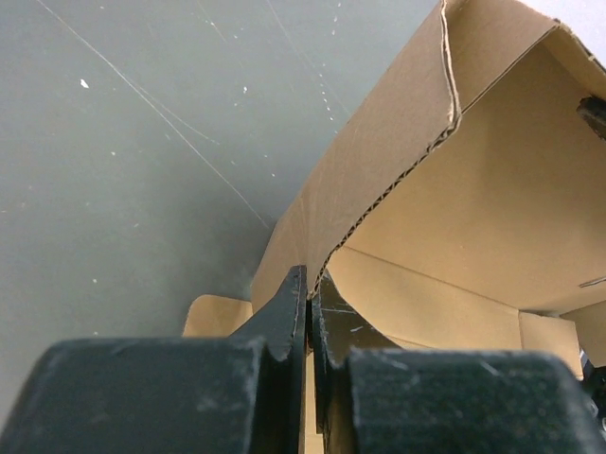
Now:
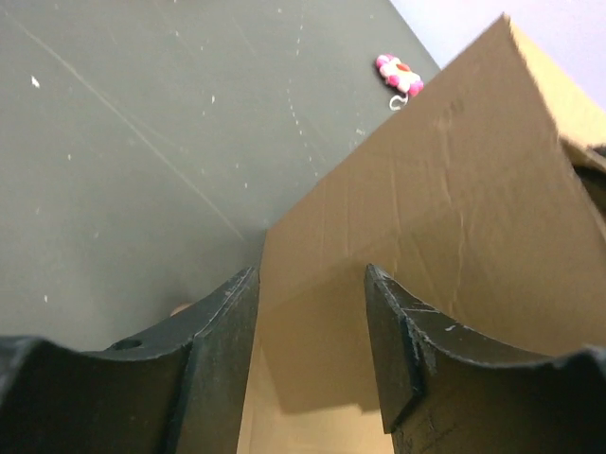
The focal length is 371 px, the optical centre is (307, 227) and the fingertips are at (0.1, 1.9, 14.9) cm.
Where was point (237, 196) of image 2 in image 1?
[263, 185]
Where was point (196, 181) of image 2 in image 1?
[226, 172]
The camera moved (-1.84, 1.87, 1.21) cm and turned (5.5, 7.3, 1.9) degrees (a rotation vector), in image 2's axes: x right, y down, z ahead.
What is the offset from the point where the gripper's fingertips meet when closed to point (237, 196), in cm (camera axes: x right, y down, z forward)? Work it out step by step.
Same point in image 1: (263, 185)
Lens distortion: small
Without the rotation = (263, 185) rotated by (-5.5, -7.3, -1.9) degrees = (214, 223)
Parallax in y = 223 - 196 = 27 px
Pixels from centre = 223 - 227 = -4 px
Depth = (focal length * move down - pixels from centre * move ahead) / parallax = (371 * 1.87 - (-4) * 1.21) / 27 = (693.77 - (-4.84)) / 27 = 698.61 / 27 = 25.9 cm
Right of the camera = (x - centre x) * depth / focal length = (237 - 307) * 25.9 / 371 = -4.9 cm
Down from the camera = (y - centre y) * depth / focal length = (196 - 227) * 25.9 / 371 = -2.2 cm
From the fingertips = (right, down, depth) - fingertips = (-4.9, -2.2, 25.9) - (0.1, 1.9, 14.9) = (-5.0, -4.1, 11.0) cm
Between the fingers? no
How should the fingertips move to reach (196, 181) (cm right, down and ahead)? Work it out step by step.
Same point in image 1: (226, 172)
Lens distortion: small
Without the rotation = (226, 172) rotated by (-5.5, -7.3, -1.9) degrees = (175, 210)
Parallax in y = 210 - 181 = 29 px
Pixels from centre = 210 - 227 = -17 px
Depth = (focal length * move down - pixels from centre * move ahead) / parallax = (371 * 1.87 - (-17) * 1.21) / 29 = (693.77 - (-20.57)) / 29 = 714.34 / 29 = 24.6 cm
Right of the camera = (x - centre x) * depth / focal length = (196 - 307) * 24.6 / 371 = -7.4 cm
Down from the camera = (y - centre y) * depth / focal length = (181 - 227) * 24.6 / 371 = -3.1 cm
From the fingertips = (right, down, depth) - fingertips = (-7.4, -3.1, 24.6) - (0.1, 1.9, 14.9) = (-7.5, -5.0, 9.7) cm
Between the fingers? no
